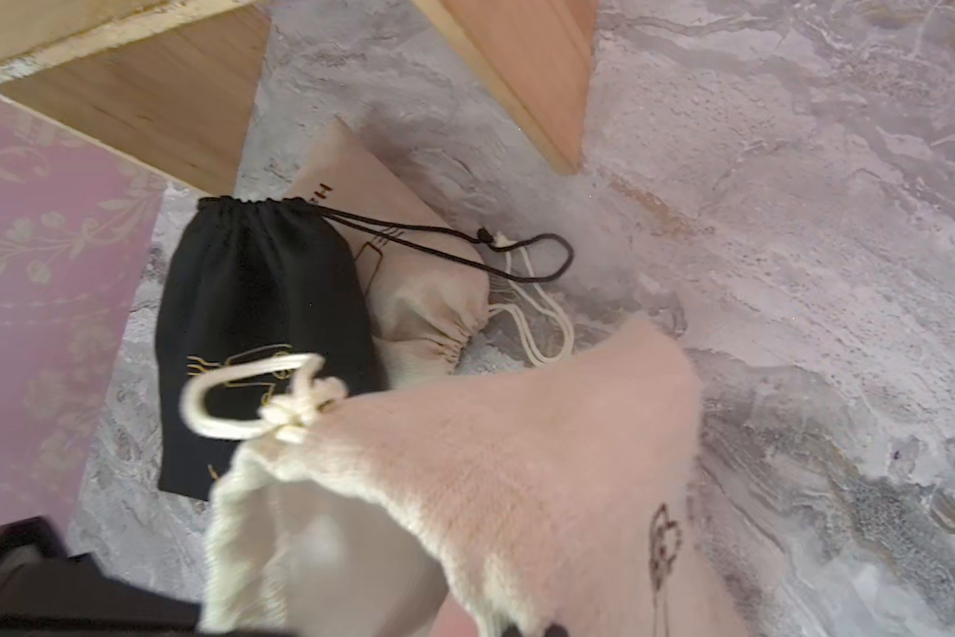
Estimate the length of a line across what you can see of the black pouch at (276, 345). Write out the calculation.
True size ≈ 14.0 cm
Edge pixels: (155, 348), (373, 343)
Size in the image = √((373 − 155)² + (348 − 343)²) = 218 px
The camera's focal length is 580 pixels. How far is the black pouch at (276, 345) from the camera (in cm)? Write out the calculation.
Distance from the camera = focal length × true size / size in the image = 580 × 14.0 / 218 = 37.2 cm
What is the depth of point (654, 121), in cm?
40.5
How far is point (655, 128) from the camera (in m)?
0.404
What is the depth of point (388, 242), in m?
0.405
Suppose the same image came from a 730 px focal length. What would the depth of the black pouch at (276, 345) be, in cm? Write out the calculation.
Distance from the camera = focal length × true size / size in the image = 730 × 14.0 / 218 = 46.9 cm
